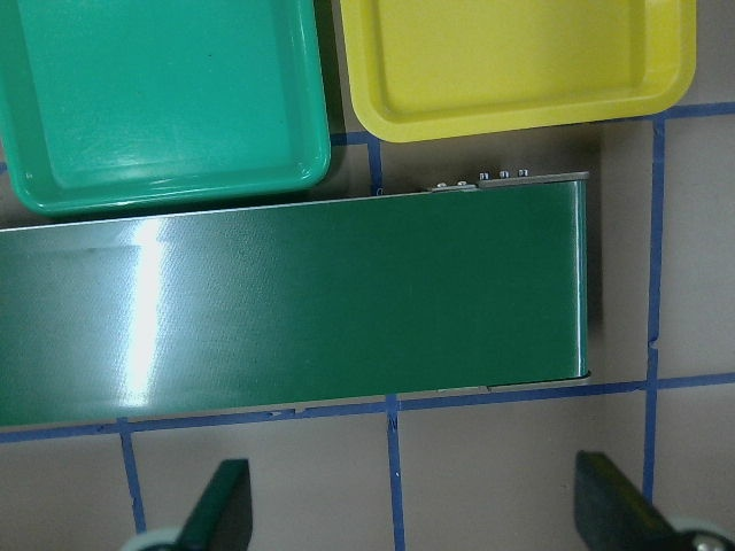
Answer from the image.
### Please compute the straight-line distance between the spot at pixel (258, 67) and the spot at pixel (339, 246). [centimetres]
16.3cm

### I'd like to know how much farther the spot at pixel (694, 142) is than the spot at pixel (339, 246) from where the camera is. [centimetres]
5.9cm

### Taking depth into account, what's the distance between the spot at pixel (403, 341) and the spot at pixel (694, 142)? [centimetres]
29.5cm

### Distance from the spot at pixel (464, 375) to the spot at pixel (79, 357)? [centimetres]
28.8cm

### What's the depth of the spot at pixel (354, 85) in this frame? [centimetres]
40.2cm

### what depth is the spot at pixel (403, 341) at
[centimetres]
39.8cm

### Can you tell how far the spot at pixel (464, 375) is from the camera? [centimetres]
40.4cm

